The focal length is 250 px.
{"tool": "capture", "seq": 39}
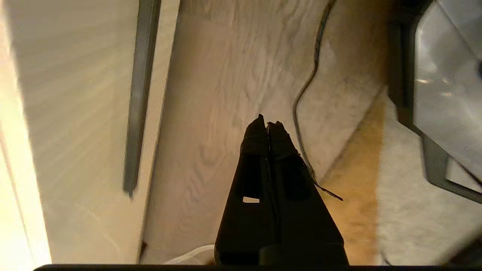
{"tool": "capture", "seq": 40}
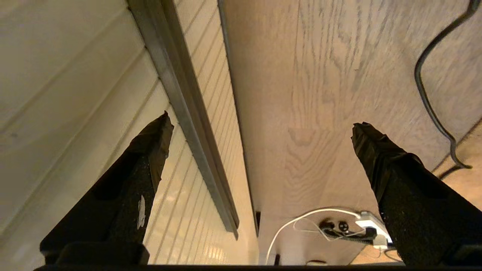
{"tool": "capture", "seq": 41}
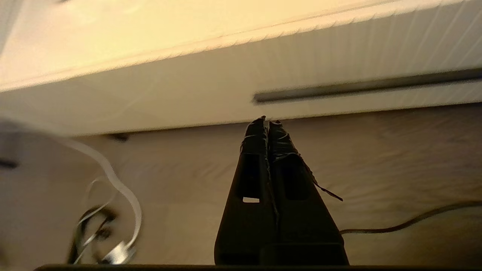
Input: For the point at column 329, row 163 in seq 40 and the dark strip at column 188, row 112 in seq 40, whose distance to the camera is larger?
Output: The point at column 329, row 163 in seq 40
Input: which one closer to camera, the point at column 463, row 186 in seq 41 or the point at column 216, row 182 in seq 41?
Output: The point at column 463, row 186 in seq 41
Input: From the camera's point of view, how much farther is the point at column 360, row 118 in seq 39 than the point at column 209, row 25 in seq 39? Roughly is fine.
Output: 0.08 metres
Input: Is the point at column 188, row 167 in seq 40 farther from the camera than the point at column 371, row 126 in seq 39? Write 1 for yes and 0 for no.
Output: 0
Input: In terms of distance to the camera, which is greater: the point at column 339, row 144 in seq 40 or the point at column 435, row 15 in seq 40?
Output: The point at column 339, row 144 in seq 40
